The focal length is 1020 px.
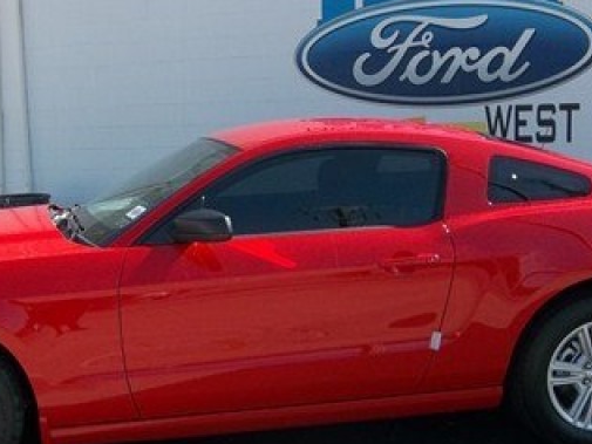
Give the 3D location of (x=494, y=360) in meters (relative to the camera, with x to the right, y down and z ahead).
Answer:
(0.87, 0.61, 4.62)

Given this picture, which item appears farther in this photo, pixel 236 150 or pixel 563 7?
pixel 563 7

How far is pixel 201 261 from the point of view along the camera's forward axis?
167 inches

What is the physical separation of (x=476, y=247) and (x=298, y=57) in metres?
5.24

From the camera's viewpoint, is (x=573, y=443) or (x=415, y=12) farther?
(x=415, y=12)

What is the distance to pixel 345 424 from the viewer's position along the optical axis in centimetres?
516

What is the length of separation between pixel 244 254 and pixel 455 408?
122 cm

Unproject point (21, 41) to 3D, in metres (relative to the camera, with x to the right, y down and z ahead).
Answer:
(-2.75, -1.82, 10.04)

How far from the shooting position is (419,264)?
4471mm

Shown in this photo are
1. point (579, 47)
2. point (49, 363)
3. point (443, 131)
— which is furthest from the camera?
point (579, 47)

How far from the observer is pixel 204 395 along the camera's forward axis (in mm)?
4294

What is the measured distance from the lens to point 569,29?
29.6 ft

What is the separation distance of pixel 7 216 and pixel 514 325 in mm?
2435

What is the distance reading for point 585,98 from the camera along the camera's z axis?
9042 millimetres

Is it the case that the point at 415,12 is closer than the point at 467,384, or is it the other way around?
the point at 467,384

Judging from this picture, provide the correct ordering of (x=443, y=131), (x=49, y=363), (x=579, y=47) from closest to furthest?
(x=49, y=363) < (x=443, y=131) < (x=579, y=47)

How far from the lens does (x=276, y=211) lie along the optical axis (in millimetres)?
4461

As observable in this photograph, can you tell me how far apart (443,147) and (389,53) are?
4.69 metres

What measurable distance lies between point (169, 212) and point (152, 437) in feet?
3.18

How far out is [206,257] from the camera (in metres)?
4.27

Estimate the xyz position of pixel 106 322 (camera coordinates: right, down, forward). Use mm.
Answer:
(-781, 416, 4150)

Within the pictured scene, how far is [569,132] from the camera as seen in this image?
9.10m

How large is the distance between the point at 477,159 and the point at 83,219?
1.84m
